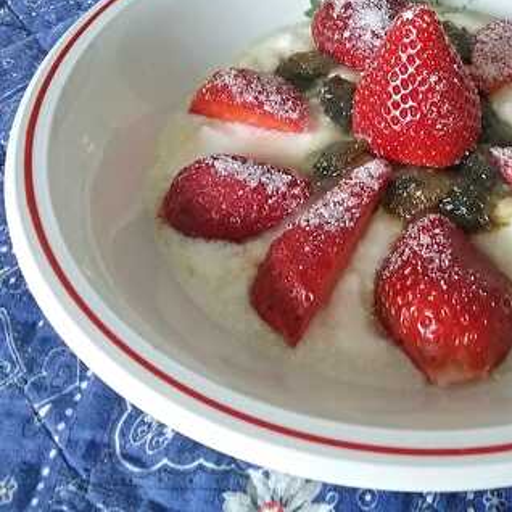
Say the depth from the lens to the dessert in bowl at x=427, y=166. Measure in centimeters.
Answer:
32.3 centimeters
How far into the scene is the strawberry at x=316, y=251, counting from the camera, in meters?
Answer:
0.293 meters
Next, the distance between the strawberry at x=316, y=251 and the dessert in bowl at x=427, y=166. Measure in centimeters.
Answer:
4.5 centimeters
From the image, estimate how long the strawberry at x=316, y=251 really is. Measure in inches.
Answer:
1.8 inches
